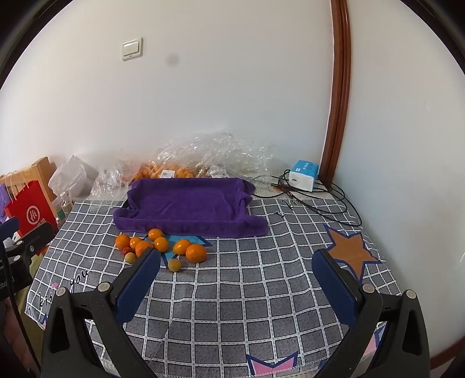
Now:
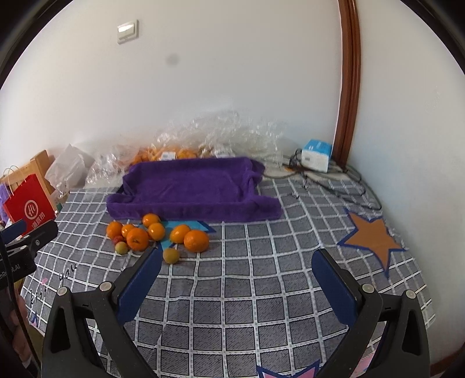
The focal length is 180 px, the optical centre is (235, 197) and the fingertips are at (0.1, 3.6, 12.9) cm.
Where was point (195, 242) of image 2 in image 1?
[195, 254]
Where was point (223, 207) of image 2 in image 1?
[218, 225]
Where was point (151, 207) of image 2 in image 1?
[155, 222]
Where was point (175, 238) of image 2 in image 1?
[177, 251]
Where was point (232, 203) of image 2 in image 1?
[225, 222]
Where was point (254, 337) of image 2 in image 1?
[243, 331]
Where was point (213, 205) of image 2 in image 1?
[209, 223]
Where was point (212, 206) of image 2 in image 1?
[209, 223]
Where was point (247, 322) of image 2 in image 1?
[237, 318]
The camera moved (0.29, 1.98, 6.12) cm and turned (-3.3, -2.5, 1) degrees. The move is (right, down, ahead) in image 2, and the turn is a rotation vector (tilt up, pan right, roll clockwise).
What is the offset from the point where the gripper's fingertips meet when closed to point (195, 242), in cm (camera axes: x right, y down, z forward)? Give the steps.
Same point in image 1: (195, 254)
Lens distortion: too large to triangulate
Depth ≈ 27.3 cm
Right of the camera ≈ -6.4 cm
Down from the camera ≈ 7.1 cm
From the fingertips = (right, down, depth) − fingertips = (-6.4, 7.1, 27.3) − (0.1, 3.6, 12.9) = (-6.5, 3.5, 14.4) cm
Would the fingertips close on that exact spot? no
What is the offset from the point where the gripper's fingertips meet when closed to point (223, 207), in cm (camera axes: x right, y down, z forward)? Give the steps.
Same point in image 1: (218, 225)
Lens distortion: small
With the camera's turn undone = (218, 225) rotated by (3.3, 2.5, -1) degrees = (226, 215)
Shift in y = 215 − 207 = 8 px, too small to triangulate
Depth ≈ 33.3 cm
Right of the camera = (x − centre x) × depth ÷ focal length = (223 − 235) × 33.3 ÷ 180 = -2.2 cm
Down from the camera = (y − centre y) × depth ÷ focal length = (207 − 197) × 33.3 ÷ 180 = 1.9 cm
From the fingertips = (right, down, depth) − fingertips = (-2.2, 1.9, 33.3) − (0.1, 3.6, 12.9) = (-2.3, -1.7, 20.4) cm
Would the fingertips close on that exact spot? no
